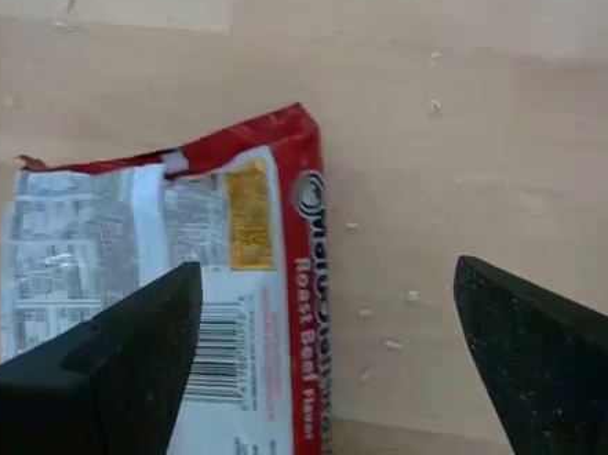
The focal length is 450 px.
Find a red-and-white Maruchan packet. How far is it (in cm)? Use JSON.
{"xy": [213, 201], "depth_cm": 13.5}
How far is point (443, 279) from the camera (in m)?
0.166
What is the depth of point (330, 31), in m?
0.171
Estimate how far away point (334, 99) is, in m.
0.170
